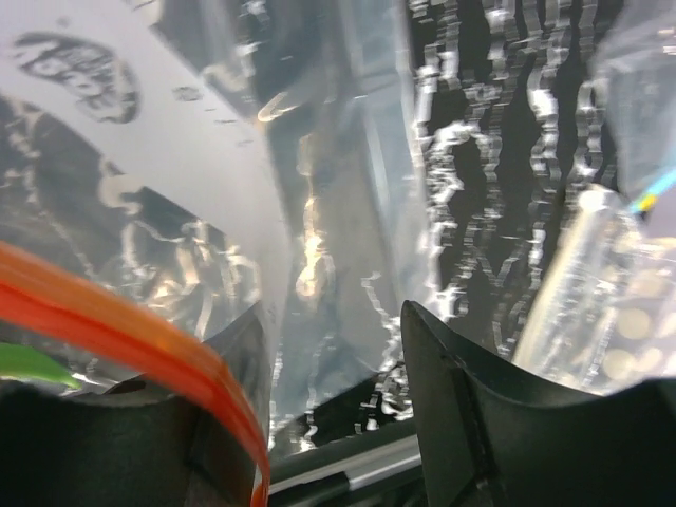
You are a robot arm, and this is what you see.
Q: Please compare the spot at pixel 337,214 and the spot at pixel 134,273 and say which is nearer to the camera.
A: Should be the spot at pixel 134,273.
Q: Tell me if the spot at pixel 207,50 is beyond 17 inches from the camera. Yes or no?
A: No.
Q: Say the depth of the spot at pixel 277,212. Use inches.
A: About 8.5 inches from the camera.
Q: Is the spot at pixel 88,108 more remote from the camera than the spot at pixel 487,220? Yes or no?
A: No.
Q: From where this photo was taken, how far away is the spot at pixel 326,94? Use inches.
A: The depth is 8.2 inches.
